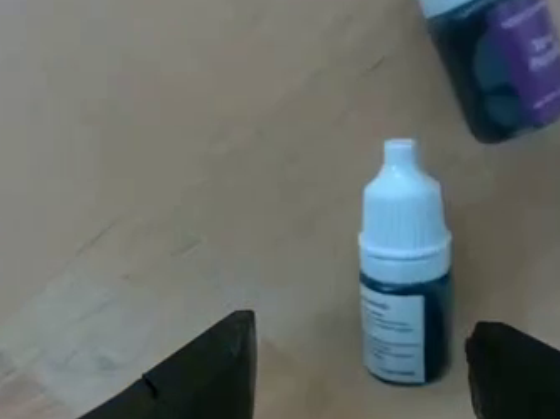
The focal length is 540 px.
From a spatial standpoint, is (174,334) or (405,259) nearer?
(405,259)

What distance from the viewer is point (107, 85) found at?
10.7 centimetres

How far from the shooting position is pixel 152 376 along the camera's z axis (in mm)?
75

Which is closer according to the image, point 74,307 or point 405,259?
point 405,259

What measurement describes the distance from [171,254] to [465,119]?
0.07m

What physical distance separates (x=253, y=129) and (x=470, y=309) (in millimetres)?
63

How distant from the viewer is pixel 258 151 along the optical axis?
10.9cm

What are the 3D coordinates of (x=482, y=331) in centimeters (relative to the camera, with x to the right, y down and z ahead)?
(3.8, 2.3, 9.7)

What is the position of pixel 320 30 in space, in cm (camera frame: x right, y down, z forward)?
(0.8, -3.3, 10.2)

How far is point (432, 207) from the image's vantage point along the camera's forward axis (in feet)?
0.32

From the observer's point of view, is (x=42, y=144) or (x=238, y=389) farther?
(x=42, y=144)

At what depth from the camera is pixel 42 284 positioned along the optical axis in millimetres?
121

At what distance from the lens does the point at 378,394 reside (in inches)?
5.00

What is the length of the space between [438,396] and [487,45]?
83 mm

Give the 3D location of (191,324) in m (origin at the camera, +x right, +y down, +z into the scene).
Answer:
(-0.020, 0.026, 0.123)

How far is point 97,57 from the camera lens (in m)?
0.10

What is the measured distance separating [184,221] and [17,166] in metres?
0.03

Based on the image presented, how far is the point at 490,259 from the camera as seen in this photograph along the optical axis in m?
0.12

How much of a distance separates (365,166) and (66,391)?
88mm

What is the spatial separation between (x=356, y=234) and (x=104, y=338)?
62 millimetres

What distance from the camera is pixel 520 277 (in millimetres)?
116
